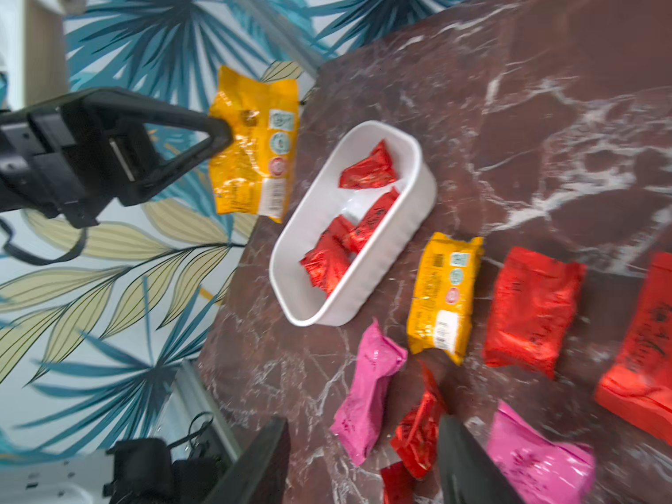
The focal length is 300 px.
1. Which way across the photo must the pink bag at [357, 423] be dragged so that it reaches the red bag at [670, 386]? Answer right or left. Format: JSON
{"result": "right"}
2. To be at the pink bag at [357, 423], must the red bag at [670, 386] go farther from the camera or closer to it? Format: JSON
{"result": "farther"}
